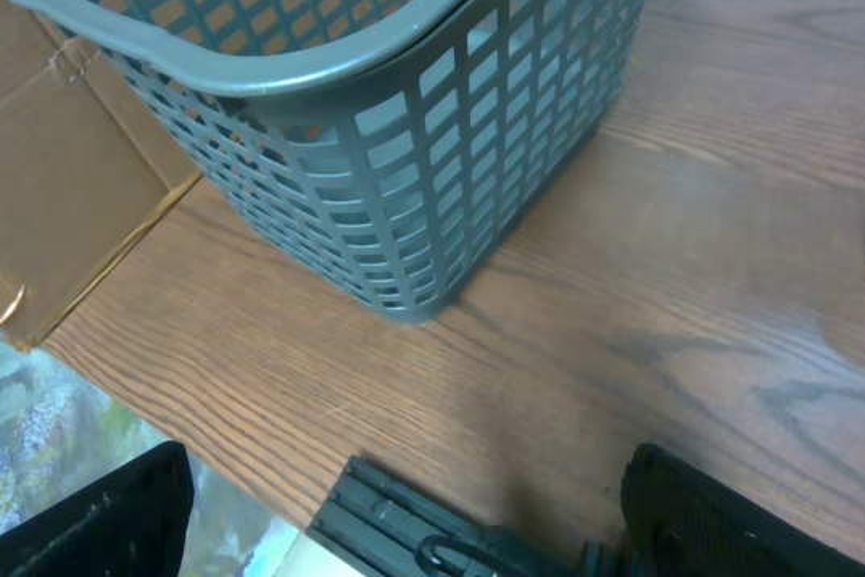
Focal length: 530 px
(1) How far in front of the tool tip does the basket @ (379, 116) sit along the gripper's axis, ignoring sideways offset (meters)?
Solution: 0.172
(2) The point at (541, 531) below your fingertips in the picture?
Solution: yes
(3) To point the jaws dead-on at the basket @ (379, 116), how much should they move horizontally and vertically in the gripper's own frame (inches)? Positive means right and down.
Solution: (-0.4, -1.5)
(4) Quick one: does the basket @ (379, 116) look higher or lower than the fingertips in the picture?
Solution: higher
